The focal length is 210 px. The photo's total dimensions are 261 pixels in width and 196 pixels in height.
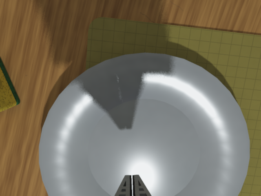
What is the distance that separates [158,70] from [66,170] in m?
0.130

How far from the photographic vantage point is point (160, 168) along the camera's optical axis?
0.217 metres

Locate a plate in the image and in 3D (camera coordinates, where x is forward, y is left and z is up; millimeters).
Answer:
(144, 131), at (210, -14, -33)

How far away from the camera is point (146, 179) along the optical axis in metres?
0.219

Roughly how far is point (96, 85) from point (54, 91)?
0.152ft

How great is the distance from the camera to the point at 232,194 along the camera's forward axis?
0.210 m

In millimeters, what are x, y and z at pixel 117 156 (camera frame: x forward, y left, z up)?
(214, 13, -59)

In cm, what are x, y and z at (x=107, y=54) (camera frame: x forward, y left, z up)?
(20.0, 2.2, 4.1)

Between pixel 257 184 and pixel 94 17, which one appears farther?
pixel 257 184

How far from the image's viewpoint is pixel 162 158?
0.215 metres

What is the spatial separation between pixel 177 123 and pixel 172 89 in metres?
0.036

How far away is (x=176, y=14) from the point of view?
0.198 meters

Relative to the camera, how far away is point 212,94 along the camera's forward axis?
7.62 inches

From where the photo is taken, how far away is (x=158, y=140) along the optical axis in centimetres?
21.2

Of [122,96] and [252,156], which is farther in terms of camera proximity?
[252,156]

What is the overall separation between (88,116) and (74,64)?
5.1 centimetres

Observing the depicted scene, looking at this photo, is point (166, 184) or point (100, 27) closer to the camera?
point (100, 27)

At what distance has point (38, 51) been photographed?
200 mm
